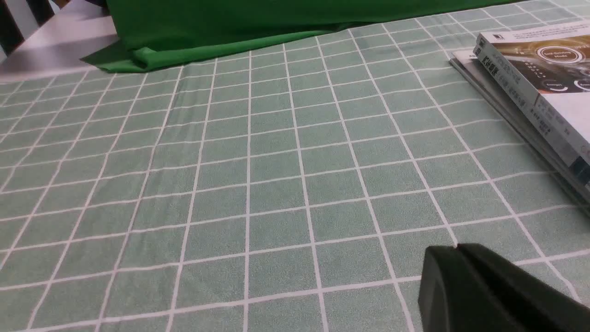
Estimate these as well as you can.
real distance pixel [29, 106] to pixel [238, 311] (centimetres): 48
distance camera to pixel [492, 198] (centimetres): 31
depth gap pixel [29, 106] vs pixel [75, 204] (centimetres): 19
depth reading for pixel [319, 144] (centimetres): 40
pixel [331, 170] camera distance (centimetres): 37
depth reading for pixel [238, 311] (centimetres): 27
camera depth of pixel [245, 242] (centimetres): 31
